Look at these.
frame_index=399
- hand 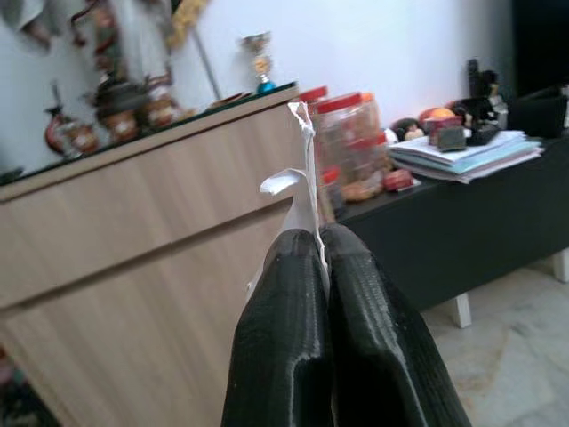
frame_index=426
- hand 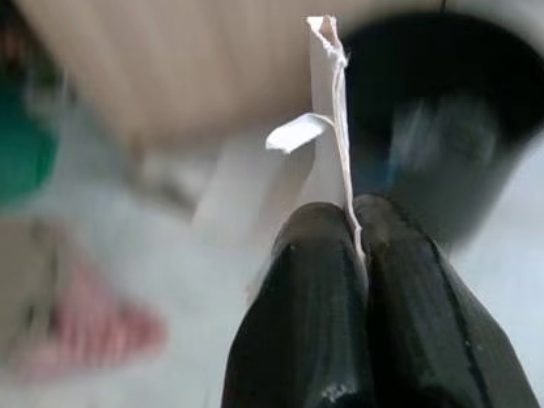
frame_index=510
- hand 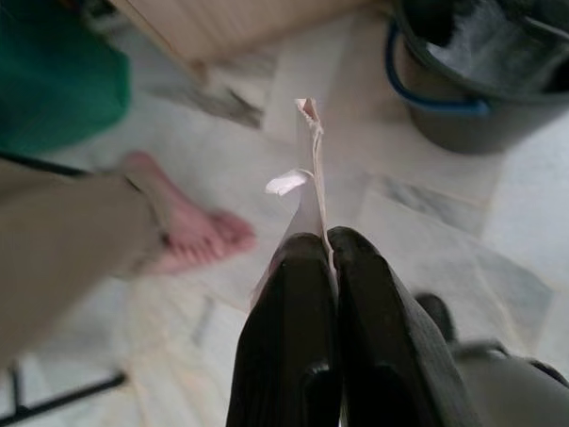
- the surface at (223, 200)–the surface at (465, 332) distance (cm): 47.4
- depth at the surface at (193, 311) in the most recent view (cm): 72.4
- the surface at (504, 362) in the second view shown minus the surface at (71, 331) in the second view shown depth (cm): -70.1
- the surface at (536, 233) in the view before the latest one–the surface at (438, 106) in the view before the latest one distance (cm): 25.0
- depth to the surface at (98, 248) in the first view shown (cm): 55.2
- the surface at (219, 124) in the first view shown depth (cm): 55.2
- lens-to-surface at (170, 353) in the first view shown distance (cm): 62.7
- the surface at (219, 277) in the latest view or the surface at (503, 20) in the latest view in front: surface at (503, 20) in the latest view
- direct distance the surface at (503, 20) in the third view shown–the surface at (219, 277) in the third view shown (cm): 61.5
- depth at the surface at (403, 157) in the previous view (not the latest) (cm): 83.2
